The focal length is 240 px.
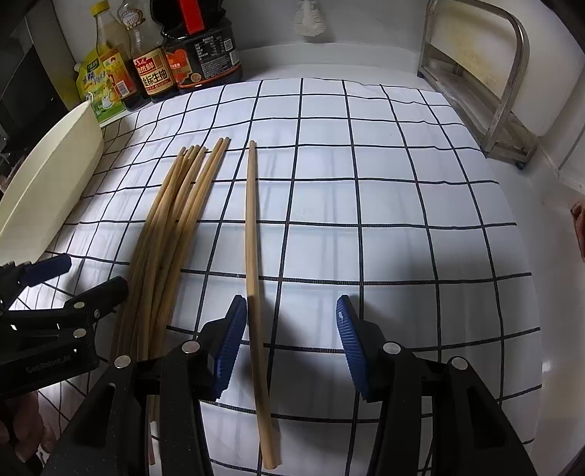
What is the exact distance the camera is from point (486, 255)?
4.67 inches

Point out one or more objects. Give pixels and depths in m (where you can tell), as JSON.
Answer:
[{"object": "cloth", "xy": [386, 202], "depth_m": 0.153}, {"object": "cream bowl", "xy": [48, 179]}, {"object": "metal rack", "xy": [482, 79]}]

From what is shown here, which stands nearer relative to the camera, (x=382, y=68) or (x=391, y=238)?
(x=391, y=238)

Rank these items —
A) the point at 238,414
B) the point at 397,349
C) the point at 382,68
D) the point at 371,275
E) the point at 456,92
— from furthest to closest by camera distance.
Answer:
the point at 382,68, the point at 456,92, the point at 371,275, the point at 238,414, the point at 397,349

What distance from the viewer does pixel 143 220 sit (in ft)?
0.56

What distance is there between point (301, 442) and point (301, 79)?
1.046ft

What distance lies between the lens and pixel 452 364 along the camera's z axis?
5.9 cm

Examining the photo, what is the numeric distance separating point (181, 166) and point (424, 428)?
26.5cm

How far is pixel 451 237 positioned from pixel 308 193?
0.10 metres

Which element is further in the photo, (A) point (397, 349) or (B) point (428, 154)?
(B) point (428, 154)

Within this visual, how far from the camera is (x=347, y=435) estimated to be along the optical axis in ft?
0.29

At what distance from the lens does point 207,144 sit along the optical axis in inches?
8.23

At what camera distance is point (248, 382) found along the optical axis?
4.23 inches

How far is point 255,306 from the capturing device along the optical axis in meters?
0.13

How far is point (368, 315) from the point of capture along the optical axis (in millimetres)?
120

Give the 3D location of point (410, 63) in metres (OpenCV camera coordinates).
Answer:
(0.194, -0.291, 0.274)

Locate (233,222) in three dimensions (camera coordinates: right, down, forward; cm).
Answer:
(-4.1, -1.1, 15.9)

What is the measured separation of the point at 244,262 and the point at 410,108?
0.728 feet
